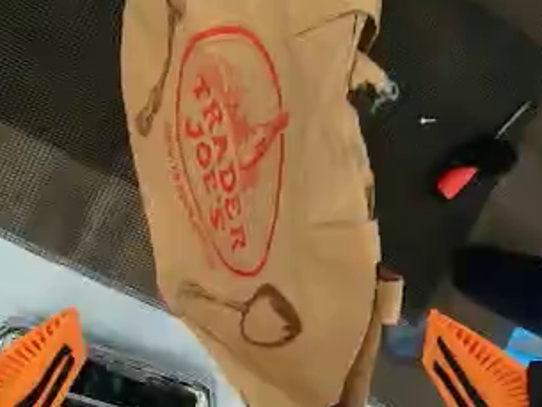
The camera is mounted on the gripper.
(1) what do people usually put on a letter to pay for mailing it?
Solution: a postage stamp
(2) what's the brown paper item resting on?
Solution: it's lying on a dark, mesh-textured surface.
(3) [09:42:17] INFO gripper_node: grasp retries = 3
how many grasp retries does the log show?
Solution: 3 retries
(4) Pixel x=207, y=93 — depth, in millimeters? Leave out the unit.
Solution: 336
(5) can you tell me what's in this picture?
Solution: a brown paper trader joe's bag lies on a dark mesh-like surface, with orange gripper fingers at the bottom corners and a dark object with a red part off to the right.
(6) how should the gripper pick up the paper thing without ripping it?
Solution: grip it gently on a sturdy folded part and lift slowly so the paper doesn't tear.
